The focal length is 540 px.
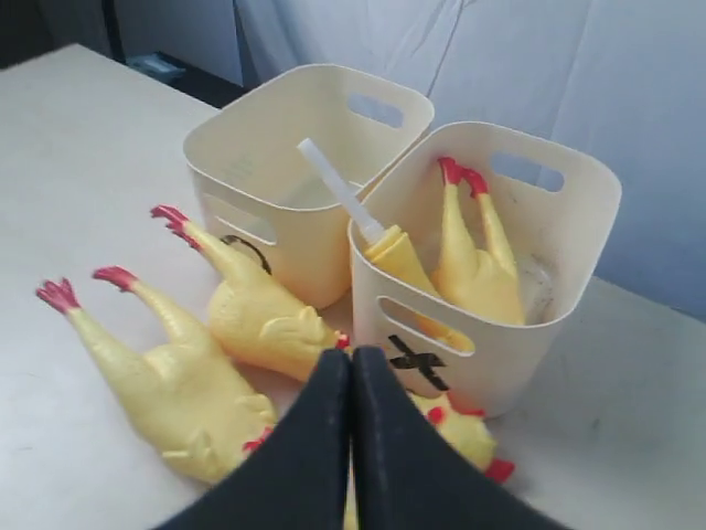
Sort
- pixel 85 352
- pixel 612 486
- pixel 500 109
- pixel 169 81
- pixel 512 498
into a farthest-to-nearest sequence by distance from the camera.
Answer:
pixel 169 81
pixel 500 109
pixel 85 352
pixel 612 486
pixel 512 498

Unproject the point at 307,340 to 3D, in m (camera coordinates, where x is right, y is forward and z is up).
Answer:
(-0.036, 0.435, -0.079)

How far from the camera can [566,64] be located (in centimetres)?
61.9

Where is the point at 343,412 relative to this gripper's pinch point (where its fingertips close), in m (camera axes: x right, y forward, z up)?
(-0.001, -0.030, 0.004)

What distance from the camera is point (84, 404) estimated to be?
1.524 feet

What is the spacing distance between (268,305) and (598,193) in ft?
1.020

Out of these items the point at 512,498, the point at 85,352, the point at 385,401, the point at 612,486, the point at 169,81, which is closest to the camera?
the point at 512,498

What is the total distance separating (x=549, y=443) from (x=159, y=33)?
135.3cm

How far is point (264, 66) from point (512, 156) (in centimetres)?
70.6

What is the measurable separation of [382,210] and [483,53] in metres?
0.312

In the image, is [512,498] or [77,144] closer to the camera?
[512,498]

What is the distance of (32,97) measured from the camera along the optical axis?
2.720 feet

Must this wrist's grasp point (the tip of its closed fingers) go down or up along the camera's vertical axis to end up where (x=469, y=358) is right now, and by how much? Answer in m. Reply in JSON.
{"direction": "down", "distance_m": 0.053}

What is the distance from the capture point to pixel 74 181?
68.5 centimetres

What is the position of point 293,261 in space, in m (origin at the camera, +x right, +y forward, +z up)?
(-0.051, 0.482, -0.017)

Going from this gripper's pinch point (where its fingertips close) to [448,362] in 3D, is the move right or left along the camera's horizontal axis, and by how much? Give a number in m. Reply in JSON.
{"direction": "right", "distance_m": 0.074}

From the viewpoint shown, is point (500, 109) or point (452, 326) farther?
point (500, 109)

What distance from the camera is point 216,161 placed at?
0.546m

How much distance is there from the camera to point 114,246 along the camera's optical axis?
1.977ft

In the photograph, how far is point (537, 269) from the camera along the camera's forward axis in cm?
59.8

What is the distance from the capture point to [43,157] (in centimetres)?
71.9

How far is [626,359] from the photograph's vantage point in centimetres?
51.7

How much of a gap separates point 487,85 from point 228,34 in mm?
740

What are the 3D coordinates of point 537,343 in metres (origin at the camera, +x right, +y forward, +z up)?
(0.130, 0.381, -0.071)

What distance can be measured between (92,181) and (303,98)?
290 mm

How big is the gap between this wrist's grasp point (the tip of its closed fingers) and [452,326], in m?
0.272

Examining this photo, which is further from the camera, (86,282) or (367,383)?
(86,282)
